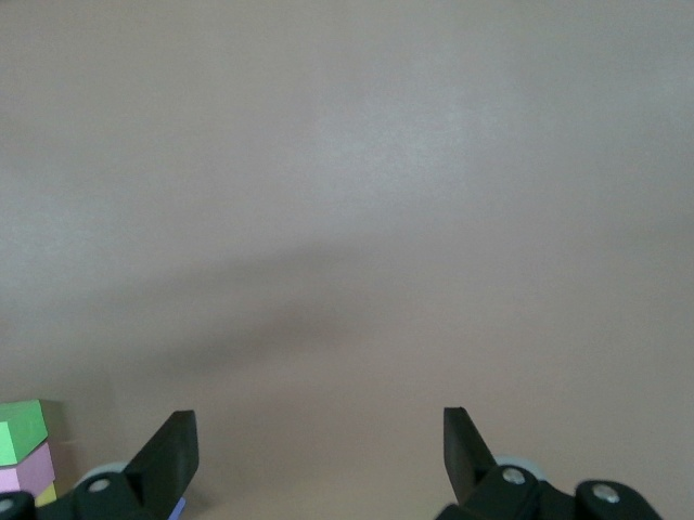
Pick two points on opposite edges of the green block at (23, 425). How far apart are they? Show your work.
Physical span ≈ 7.9 cm
Endpoints: (23, 401), (23, 457)
Apparent span = 457 - 401 = 56 px
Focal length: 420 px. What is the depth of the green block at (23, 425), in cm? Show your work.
Distance from the camera = focal length · physical span / apparent span = 420 · 7.9 / 56 = 59.2 cm
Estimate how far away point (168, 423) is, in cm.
13.7
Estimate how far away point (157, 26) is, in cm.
53.4
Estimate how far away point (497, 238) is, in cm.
58.6
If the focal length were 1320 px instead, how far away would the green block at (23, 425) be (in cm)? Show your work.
Distance from the camera = focal length · physical span / apparent span = 1320 · 7.9 / 56 = 186.2 cm
